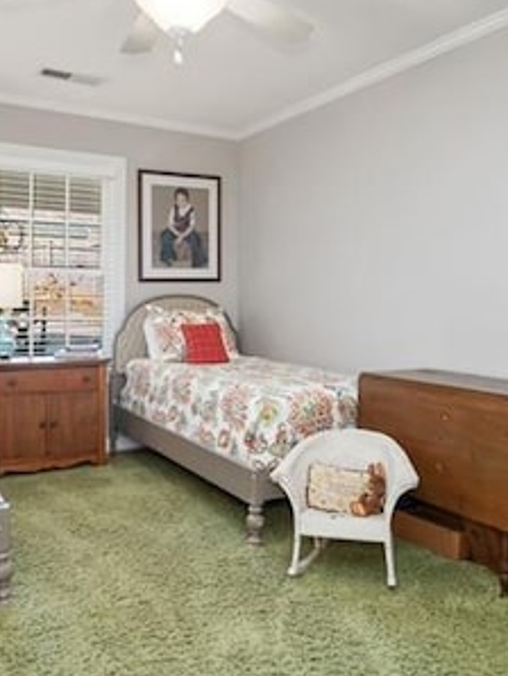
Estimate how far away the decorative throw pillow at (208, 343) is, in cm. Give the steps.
Opposite edges: (183, 343), (226, 343)
Physical size ≈ 31.9 cm
Apparent size = 226 - 183 = 43 px
Focal length ≈ 640 px
Distance from the camera = focal length * physical size / apparent size = 640 * 31.9 / 43 = 474.8 cm
